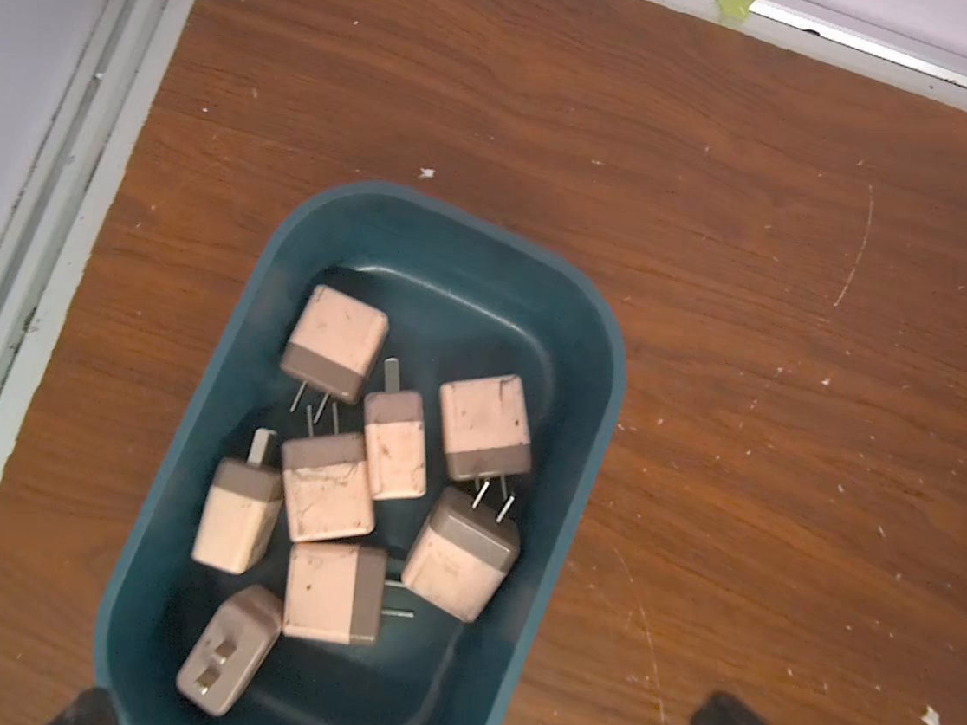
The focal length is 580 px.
Compute the distance along the gripper's forward axis from the finger tips to the blue box at (578,340). A rough figure will do. Spell it out.
Answer: nineteen centimetres
From the wrist camera view, is the blue box at (578,340) on the gripper's left side? Write 1 for yes and 0 for no.
Answer: 0
